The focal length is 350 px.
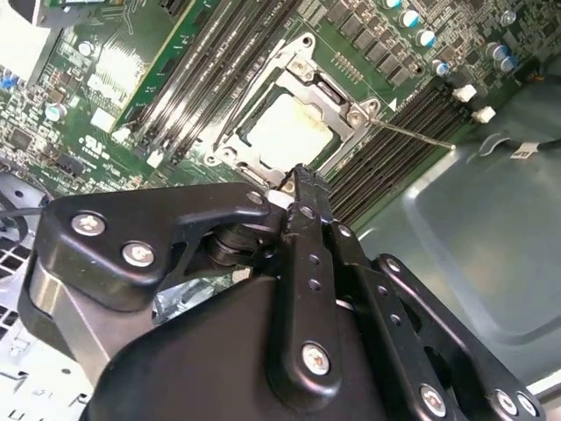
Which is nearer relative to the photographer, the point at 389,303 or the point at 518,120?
the point at 389,303

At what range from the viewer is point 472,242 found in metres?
0.18

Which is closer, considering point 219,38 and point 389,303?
point 389,303

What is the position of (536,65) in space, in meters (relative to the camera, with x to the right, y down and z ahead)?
(0.153, -0.085, 0.205)

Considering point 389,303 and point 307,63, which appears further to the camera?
point 307,63

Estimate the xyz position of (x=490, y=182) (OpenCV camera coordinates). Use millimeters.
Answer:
(122, -15, 198)

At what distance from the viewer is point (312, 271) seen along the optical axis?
0.286ft

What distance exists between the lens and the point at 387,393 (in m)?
0.07

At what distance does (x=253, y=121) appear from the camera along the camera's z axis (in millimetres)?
215

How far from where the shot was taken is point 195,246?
9.8 cm

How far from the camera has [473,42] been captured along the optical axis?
19.7cm

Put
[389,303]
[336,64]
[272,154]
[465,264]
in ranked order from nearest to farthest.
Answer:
1. [389,303]
2. [465,264]
3. [336,64]
4. [272,154]

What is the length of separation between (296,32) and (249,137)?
6.5 centimetres

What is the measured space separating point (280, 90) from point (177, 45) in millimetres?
61

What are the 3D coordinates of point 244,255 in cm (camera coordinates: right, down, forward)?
(-1.1, 1.5, 11.0)

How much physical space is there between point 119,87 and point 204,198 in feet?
0.48

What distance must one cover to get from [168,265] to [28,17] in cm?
12.2

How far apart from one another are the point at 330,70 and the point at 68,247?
0.587ft

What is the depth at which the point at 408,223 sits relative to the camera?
230 millimetres

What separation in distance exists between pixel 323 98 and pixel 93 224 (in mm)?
165

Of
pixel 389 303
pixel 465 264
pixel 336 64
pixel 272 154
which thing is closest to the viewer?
pixel 389 303

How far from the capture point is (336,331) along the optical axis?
0.235 ft

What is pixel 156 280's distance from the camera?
68mm
